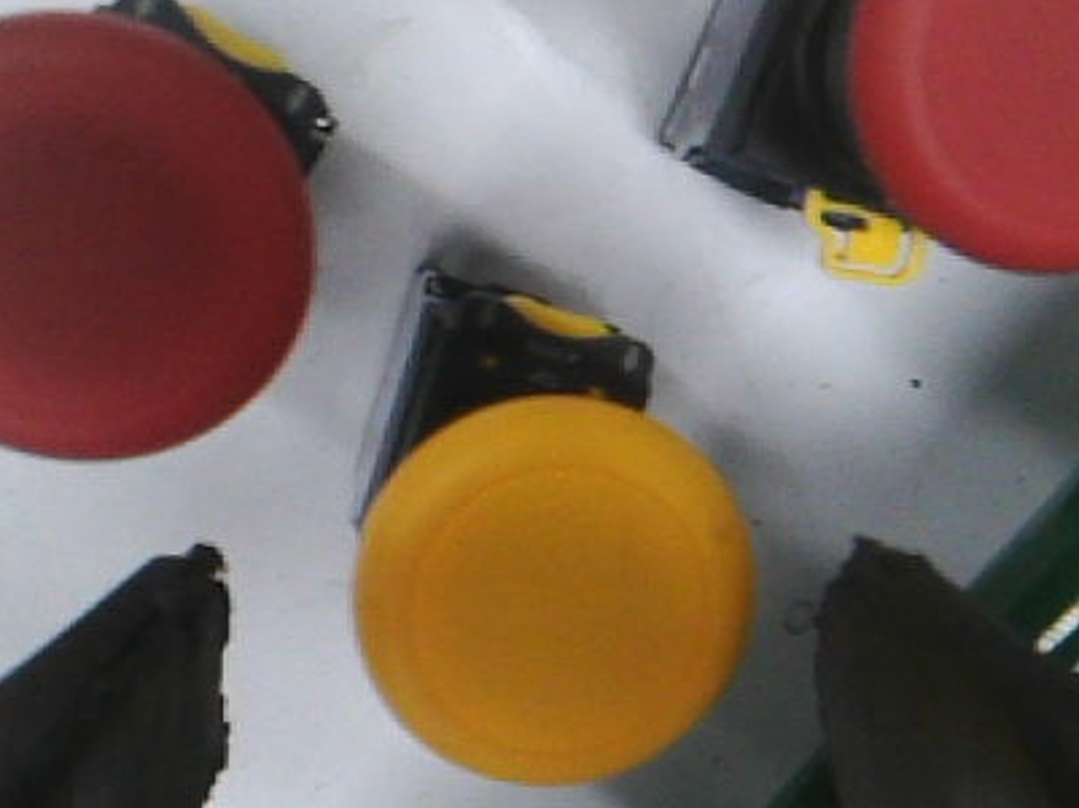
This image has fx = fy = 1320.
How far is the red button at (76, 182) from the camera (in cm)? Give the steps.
Real size ≈ 3.7 cm
Opposite edges: (76, 14), (76, 456)
Size in pixels = 456 − 14 = 442 px
Depth = focal length × real size ÷ size in pixels = 1320 × 3.7 ÷ 442 = 11.0 cm
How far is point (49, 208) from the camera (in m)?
0.110
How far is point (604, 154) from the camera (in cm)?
19.3
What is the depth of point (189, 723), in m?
0.103
